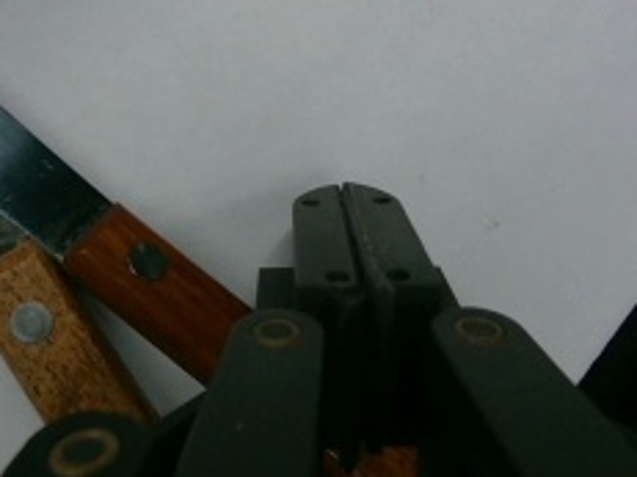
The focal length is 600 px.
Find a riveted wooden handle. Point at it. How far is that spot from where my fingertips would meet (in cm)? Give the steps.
Where the fingertips would meet: pixel (342, 233), depth ≈ 11.4 cm
Riveted wooden handle: pixel (67, 365), depth ≈ 9.2 cm
Forward = object depth - fingertip depth = 9.2 - 11.4 = -2.2 cm
Right of the fingertips ≈ -4.4 cm
Down from the fingertips ≈ 1.9 cm
Distance = sqrt(forward^2 + right^2 + down^2) = sqrt((-2.2)^2 + (-4.4)^2 + 1.9^2) = 5.3 cm
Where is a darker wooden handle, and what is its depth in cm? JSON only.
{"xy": [172, 301], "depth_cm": 8.5}
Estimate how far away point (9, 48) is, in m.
0.101
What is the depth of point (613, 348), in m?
0.132
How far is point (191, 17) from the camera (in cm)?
10.8
